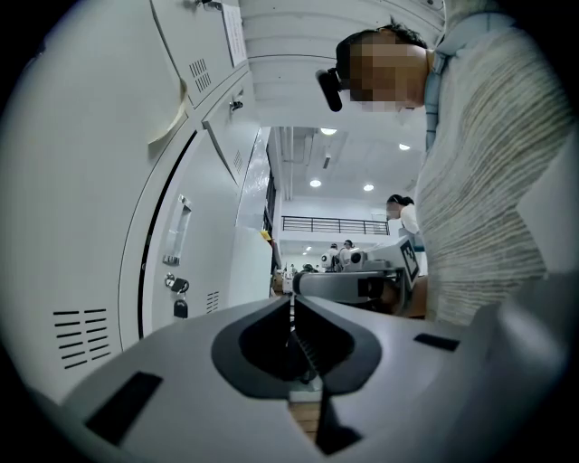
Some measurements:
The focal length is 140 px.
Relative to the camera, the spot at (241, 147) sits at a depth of 0.42 m.
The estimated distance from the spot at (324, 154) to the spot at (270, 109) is 3.88 m.
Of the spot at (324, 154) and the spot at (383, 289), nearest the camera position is the spot at (383, 289).
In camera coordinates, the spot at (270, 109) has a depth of 1.12 m.
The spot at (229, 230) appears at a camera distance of 0.41 m.
